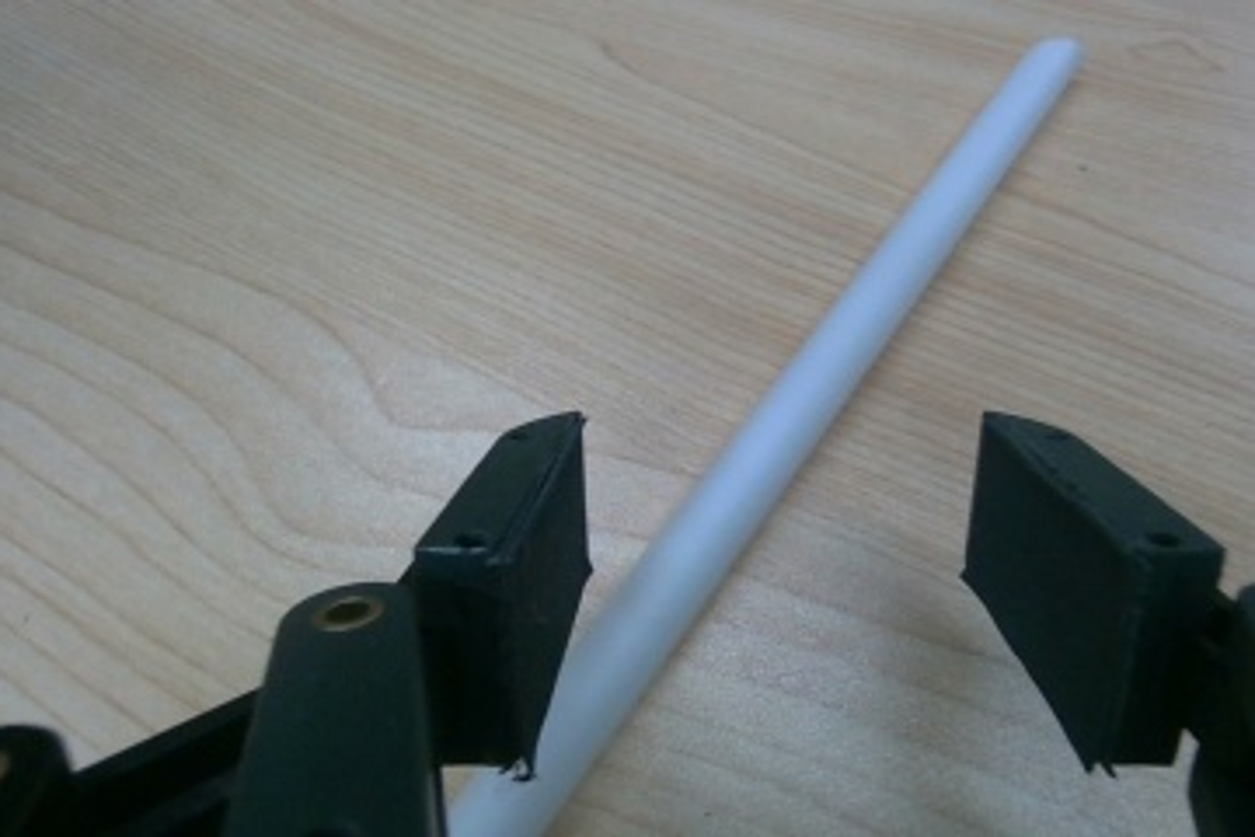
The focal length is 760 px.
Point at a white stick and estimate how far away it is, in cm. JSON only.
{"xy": [611, 664], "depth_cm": 11.5}
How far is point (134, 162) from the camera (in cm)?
17.5
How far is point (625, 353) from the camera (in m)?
0.145
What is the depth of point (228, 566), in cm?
12.8
